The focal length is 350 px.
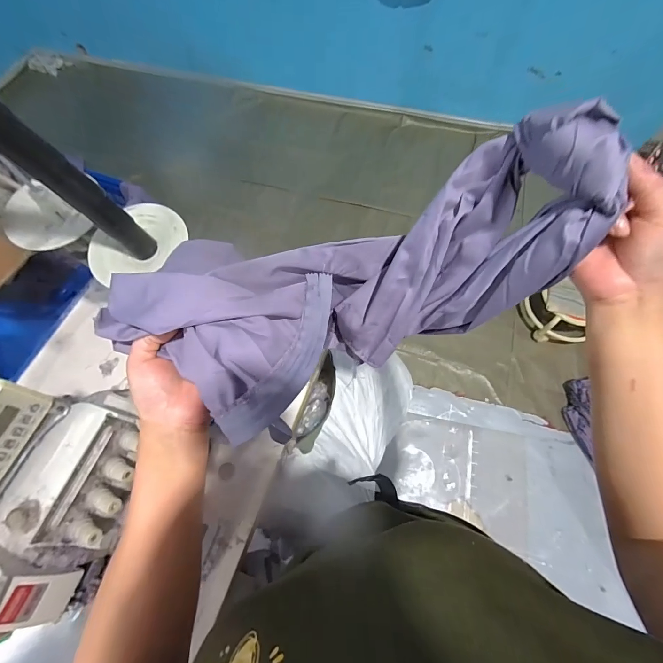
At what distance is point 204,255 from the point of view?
0.379 m

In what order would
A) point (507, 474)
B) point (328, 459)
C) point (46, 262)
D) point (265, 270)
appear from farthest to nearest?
1. point (507, 474)
2. point (46, 262)
3. point (328, 459)
4. point (265, 270)

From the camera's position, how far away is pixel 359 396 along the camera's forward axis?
103.1 cm

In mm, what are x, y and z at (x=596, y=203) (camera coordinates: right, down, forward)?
(198, -96, 258)

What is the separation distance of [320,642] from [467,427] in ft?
4.215

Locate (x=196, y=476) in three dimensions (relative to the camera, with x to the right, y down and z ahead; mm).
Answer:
(-122, 132, 319)

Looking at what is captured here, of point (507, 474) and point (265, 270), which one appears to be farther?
point (507, 474)

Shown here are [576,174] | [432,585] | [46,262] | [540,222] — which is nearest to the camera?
[432,585]

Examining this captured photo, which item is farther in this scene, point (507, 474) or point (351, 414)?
point (507, 474)

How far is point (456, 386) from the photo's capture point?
1436 millimetres

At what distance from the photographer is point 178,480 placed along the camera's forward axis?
30.8 centimetres

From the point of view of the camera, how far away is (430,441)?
135.5 centimetres

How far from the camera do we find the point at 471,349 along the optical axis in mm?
1608

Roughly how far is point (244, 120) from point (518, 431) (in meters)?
2.126

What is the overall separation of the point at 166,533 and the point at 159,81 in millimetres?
2231

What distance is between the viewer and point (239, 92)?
6.645ft

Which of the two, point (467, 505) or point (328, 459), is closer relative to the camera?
point (328, 459)

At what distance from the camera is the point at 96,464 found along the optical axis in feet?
1.330

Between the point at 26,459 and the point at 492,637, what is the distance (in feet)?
1.640

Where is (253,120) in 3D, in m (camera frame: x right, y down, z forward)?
(-0.456, -1.234, 2.014)

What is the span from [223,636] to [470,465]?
4.128 feet

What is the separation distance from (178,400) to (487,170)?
35.0 centimetres

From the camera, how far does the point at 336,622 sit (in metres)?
0.224
